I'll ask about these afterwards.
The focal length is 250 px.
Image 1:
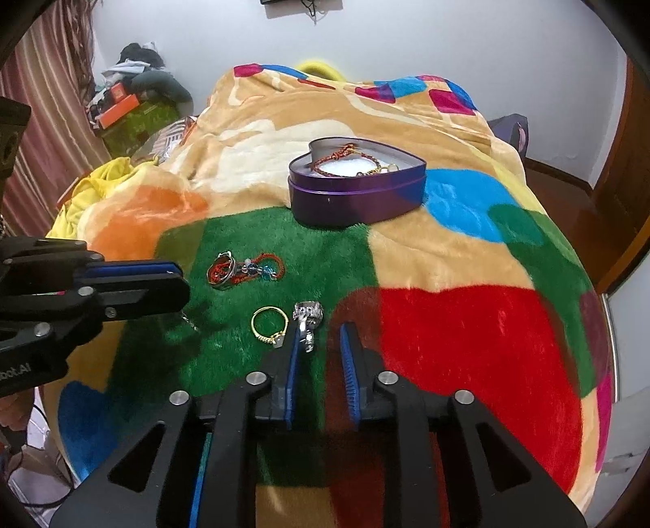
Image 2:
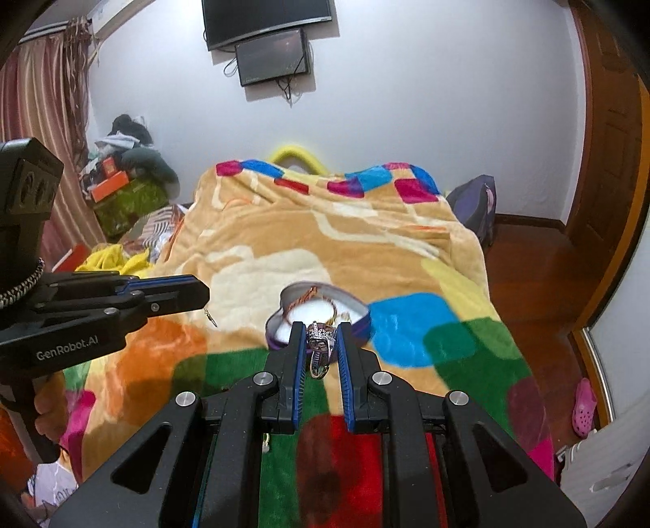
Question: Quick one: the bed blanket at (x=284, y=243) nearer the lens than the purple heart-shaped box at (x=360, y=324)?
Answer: no

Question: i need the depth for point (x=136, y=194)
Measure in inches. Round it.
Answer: 52

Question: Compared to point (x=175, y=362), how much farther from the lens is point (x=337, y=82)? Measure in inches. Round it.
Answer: 34

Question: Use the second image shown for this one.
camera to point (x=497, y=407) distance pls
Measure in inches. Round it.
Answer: 6

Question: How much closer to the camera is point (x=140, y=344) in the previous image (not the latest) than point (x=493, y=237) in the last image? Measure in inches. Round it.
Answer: 46

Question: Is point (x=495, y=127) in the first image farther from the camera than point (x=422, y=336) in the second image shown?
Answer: yes

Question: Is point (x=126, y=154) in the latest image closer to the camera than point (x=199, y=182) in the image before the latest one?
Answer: no

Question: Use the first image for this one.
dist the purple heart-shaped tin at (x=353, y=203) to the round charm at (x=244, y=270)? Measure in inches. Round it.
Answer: 3

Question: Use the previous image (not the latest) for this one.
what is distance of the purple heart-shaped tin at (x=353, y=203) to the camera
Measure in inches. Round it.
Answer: 6

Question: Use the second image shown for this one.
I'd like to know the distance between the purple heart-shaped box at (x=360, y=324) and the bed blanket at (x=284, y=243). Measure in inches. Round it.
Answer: 8

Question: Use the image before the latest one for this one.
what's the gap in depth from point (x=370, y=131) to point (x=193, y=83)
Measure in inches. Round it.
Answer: 36

